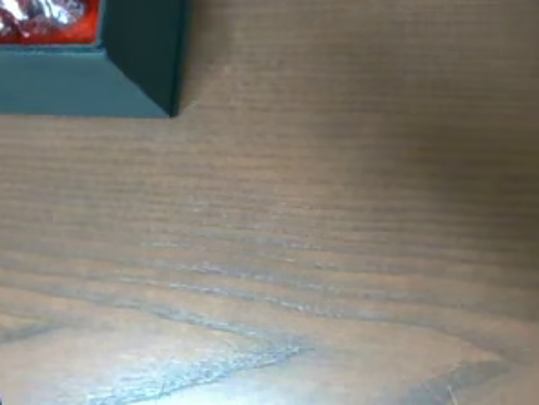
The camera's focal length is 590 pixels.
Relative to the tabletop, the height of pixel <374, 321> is 0.0 cm.
